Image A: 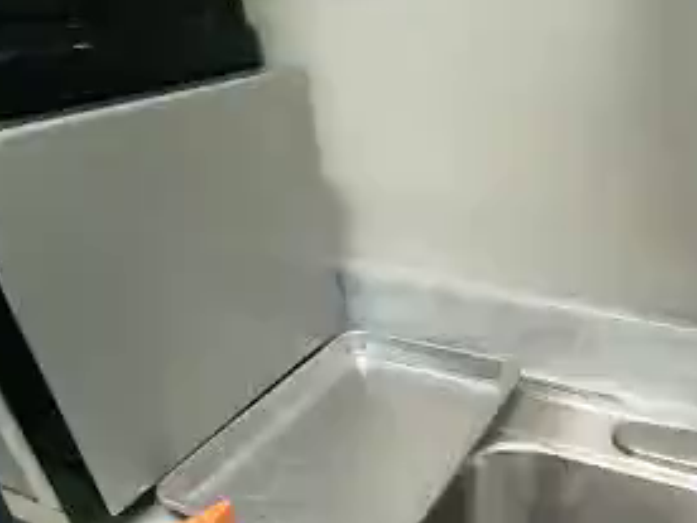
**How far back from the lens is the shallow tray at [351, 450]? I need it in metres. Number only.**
0.584

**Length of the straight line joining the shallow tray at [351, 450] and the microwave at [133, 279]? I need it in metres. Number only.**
0.248

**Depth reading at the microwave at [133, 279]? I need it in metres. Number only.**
0.503

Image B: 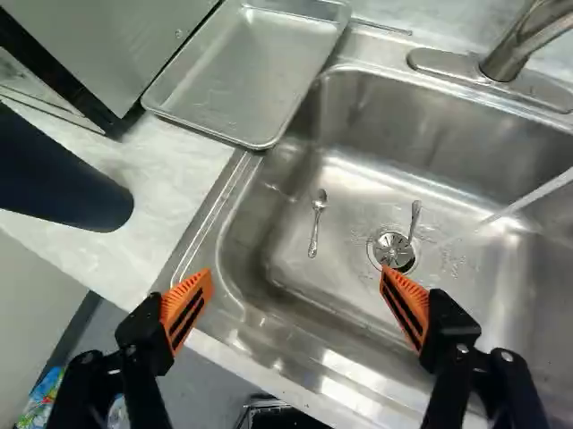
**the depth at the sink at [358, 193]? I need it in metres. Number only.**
0.501

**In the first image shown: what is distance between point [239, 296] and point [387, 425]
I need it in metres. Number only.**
0.194

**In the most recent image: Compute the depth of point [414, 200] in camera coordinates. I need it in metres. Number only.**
0.486

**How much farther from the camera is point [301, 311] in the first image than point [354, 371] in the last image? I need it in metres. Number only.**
0.469

